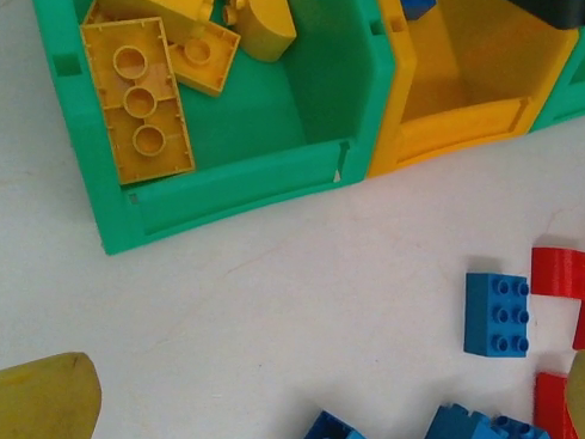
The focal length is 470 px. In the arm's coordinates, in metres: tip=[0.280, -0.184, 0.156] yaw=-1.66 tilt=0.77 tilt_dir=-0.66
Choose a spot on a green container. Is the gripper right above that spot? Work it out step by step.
Green container: at (290, 129)
Spot straight below the gripper: (191, 327)
Gap right in the picture ≈ 0.046 m
Gap up in the picture ≈ 0.099 m
Picture right, in the arm's axes = (cos(yaw), sin(yaw)) = (cos(-1.66), sin(-1.66)) = (-0.089, -0.996)
Picture up, in the arm's axes = (-sin(yaw), cos(yaw)) = (0.996, -0.089)
Move = gap right · picture right + gap up · picture up = 0.046 · (-0.089, -0.996) + 0.099 · (0.996, -0.089) = (0.095, -0.055) m
New position = tip + move = (0.280, -0.184) + (0.095, -0.055) = (0.375, -0.239) m
Length of the move = √(0.095² + (-0.055)²) = 0.110 m
Lined up (within 0.02 m)? 0.110 ≥ 0.02, so no
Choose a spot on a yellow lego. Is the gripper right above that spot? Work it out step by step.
Yellow lego: at (256, 7)
Spot straight below the gripper: (191, 327)
Gap right in the picture ≈ 0.016 m
Gap up in the picture ≈ 0.143 m
Picture right, in the arm's axes = (cos(yaw), sin(yaw)) = (cos(-1.66), sin(-1.66)) = (-0.089, -0.996)
Picture up, in the arm's axes = (-sin(yaw), cos(yaw)) = (0.996, -0.089)
Move = gap right · picture right + gap up · picture up = 0.016 · (-0.089, -0.996) + 0.143 · (0.996, -0.089) = (0.141, -0.029) m
New position = tip + move = (0.280, -0.184) + (0.141, -0.029) = (0.421, -0.213) m
Length of the move = √(0.141² + (-0.029)²) = 0.144 m
Lined up (within 0.02 m)? 0.144 ≥ 0.02, so no
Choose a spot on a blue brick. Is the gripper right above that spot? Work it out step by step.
Blue brick: at (497, 316)
Spot straight below the gripper: (191, 327)
Gap right in the picture ≈ 0.168 m
Gap up in the picture ≈ 0.000 m
Picture right, in the arm's axes = (cos(yaw), sin(yaw)) = (cos(-1.66), sin(-1.66)) = (-0.089, -0.996)
Picture up, in the arm's axes = (-sin(yaw), cos(yaw)) = (0.996, -0.089)
Move = gap right · picture right + gap up · picture up = 0.168 · (-0.089, -0.996) + 0.000 · (0.996, -0.089) = (-0.015, -0.167) m
New position = tip + move = (0.280, -0.184) + (-0.015, -0.167) = (0.265, -0.351) m
Length of the move = √((-0.015)² + (-0.167)²) = 0.168 m
Lined up (within 0.02 m)? 0.168 ≥ 0.02, so no
